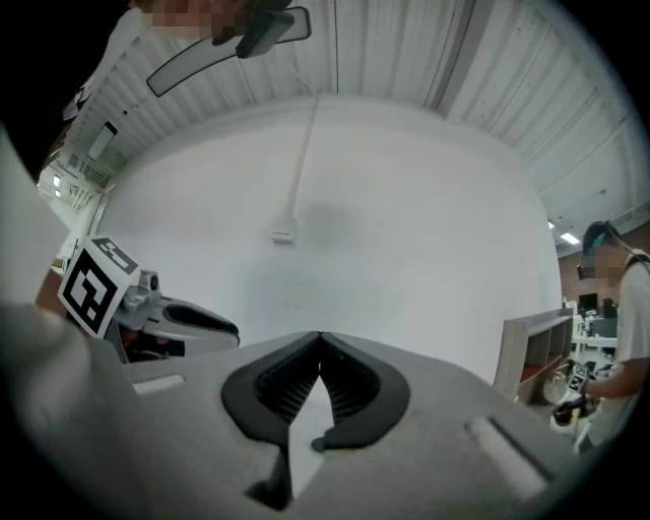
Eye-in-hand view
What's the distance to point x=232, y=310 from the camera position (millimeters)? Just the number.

500

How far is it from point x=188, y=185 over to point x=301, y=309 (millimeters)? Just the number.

966

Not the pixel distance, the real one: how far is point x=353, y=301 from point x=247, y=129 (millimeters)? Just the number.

1182

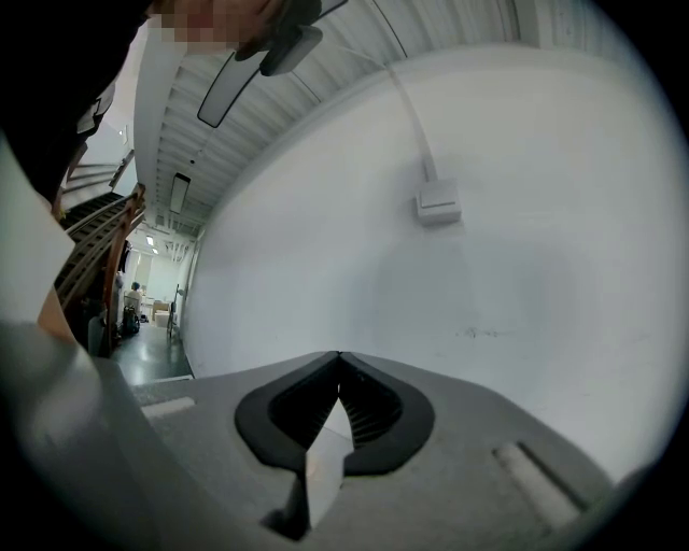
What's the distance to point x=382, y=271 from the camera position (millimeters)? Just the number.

364

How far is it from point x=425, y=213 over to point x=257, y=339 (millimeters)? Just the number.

720

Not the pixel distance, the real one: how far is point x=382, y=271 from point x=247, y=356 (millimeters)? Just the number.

708

